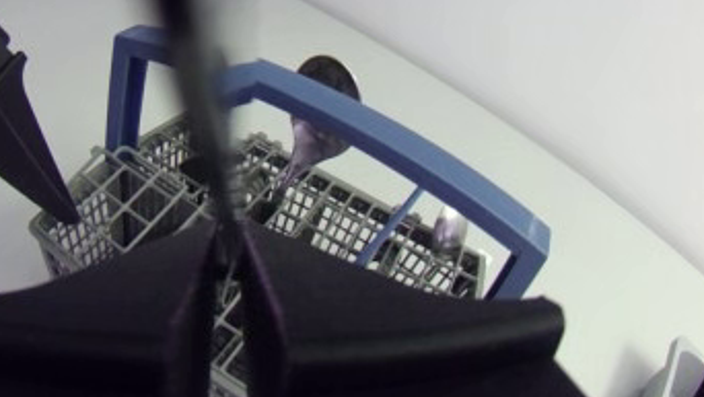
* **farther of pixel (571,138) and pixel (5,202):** Pixel (571,138)
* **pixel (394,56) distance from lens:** 71cm
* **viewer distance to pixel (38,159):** 17cm
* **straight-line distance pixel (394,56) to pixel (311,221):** 50cm
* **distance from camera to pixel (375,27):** 73cm
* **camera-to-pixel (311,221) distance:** 28cm
